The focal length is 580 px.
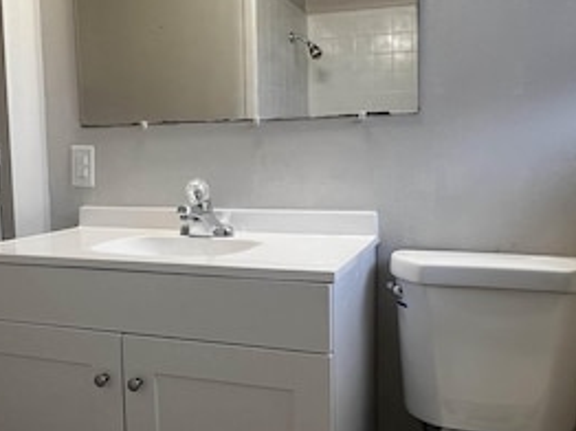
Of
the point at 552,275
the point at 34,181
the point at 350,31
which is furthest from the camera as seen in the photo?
the point at 34,181

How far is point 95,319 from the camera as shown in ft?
3.99

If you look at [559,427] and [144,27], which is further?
[144,27]

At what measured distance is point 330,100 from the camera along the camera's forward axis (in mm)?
1464

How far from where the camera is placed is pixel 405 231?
4.73ft

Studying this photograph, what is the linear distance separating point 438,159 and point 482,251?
0.80ft

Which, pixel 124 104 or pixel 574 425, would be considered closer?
pixel 574 425

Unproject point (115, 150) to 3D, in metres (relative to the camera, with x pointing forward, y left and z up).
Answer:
(1.70, 0.51, 0.20)

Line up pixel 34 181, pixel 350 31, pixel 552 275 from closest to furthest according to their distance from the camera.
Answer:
pixel 552 275
pixel 350 31
pixel 34 181

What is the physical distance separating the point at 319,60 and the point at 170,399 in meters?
0.88

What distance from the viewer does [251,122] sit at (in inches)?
60.9

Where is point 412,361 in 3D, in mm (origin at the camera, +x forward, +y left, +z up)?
(1290, -275, -322)

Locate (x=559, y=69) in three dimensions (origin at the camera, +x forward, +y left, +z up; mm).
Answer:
(1306, -617, 334)

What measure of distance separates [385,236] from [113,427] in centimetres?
77

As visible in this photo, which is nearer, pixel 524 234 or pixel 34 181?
pixel 524 234

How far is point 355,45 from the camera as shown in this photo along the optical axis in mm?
1428

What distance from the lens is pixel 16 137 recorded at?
5.42 feet

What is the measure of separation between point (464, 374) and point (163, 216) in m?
0.90

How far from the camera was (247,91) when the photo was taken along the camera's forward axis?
1537 millimetres

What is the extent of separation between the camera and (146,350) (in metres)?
1.18

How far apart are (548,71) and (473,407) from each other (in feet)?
2.52

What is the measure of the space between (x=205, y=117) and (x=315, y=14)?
41cm

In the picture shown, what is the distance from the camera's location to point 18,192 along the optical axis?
5.45 feet
